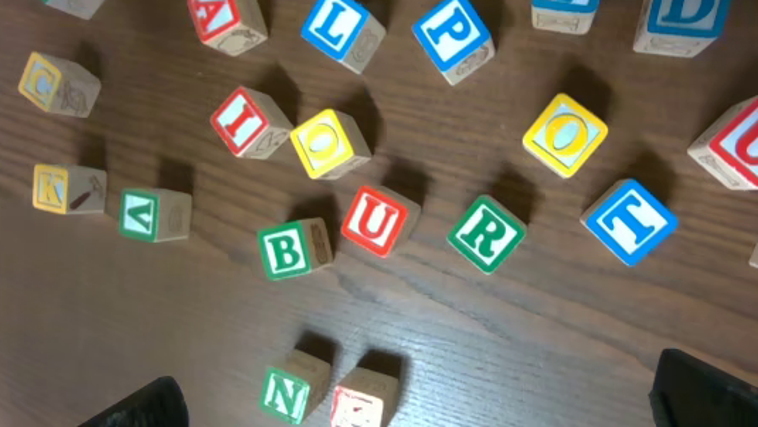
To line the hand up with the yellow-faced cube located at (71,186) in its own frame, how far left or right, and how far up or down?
left 225 mm / down 27 mm

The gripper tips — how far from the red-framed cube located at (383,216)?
approx. 157 mm

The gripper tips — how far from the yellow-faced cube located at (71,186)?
approx. 315 mm

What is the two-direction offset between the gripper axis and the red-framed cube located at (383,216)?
left 12 mm / down 22 mm

